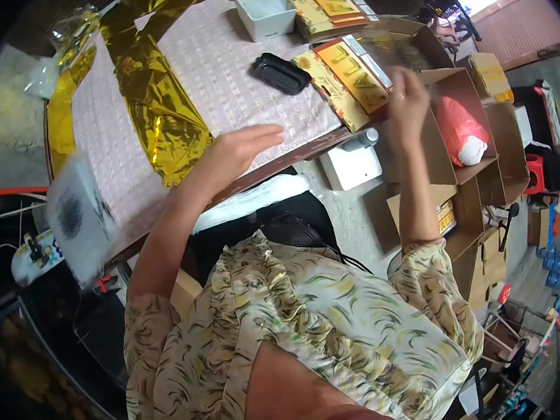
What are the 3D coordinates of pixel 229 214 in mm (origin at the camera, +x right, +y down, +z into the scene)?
(-133, 11, 557)

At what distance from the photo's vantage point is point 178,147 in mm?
370

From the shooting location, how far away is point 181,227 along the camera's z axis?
29.4cm

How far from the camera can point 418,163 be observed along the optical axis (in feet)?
1.001

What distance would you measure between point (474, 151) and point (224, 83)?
96.7 centimetres

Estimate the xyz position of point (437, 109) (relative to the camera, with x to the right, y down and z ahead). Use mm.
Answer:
(700, -452, 696)

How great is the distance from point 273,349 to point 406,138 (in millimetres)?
350

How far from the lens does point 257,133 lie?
1.006 ft

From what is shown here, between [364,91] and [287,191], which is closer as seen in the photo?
[364,91]

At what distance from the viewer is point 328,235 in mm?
560

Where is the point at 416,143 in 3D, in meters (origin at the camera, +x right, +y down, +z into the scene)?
(0.225, -0.111, 0.295)

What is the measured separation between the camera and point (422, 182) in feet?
1.023

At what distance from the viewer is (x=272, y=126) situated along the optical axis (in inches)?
12.49

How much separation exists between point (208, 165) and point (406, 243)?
366mm

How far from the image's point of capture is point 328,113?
1.226 feet

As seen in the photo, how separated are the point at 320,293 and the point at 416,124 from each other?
29.6cm

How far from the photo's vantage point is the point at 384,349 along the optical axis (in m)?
0.157

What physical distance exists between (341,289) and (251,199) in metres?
0.388

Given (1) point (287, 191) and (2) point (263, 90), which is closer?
(2) point (263, 90)

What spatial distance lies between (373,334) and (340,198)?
38.97 inches
